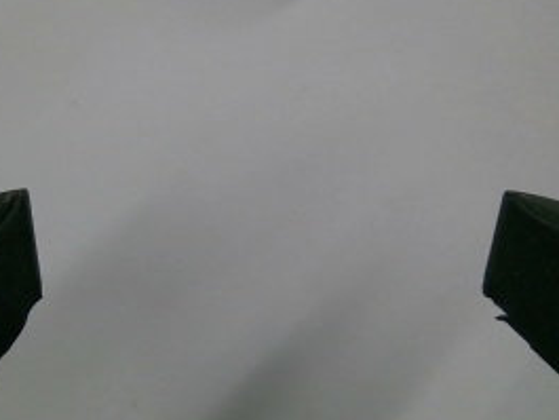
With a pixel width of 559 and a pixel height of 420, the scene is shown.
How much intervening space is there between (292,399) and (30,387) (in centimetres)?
9.1

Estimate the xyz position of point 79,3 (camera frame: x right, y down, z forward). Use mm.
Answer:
(-112, -116, 244)

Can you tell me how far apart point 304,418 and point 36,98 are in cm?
18.5

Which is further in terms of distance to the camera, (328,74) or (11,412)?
(328,74)

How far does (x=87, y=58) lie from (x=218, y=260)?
0.131 meters

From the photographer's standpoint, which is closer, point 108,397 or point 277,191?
point 108,397

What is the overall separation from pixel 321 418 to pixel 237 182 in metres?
0.097

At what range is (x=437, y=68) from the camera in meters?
0.239

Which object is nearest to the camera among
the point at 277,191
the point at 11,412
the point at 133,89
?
the point at 11,412

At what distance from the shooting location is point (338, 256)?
185 millimetres

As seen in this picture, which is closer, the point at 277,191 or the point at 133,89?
the point at 277,191

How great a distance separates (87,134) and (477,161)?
17.6 cm

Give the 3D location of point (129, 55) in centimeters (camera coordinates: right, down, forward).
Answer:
(-7.7, -7.9, 22.8)

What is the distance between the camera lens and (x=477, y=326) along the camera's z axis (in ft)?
0.580

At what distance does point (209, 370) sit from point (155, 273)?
0.042 metres

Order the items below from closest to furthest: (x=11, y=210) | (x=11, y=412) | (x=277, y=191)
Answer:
1. (x=11, y=210)
2. (x=11, y=412)
3. (x=277, y=191)

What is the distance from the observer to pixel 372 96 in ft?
0.744

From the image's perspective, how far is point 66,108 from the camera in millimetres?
209

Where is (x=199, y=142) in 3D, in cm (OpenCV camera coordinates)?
(-3.7, -3.1, 20.5)

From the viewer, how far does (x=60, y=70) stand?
0.719ft

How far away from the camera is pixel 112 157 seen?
0.198 metres

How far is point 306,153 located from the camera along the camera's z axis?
8.17 inches

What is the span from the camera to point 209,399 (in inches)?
6.11
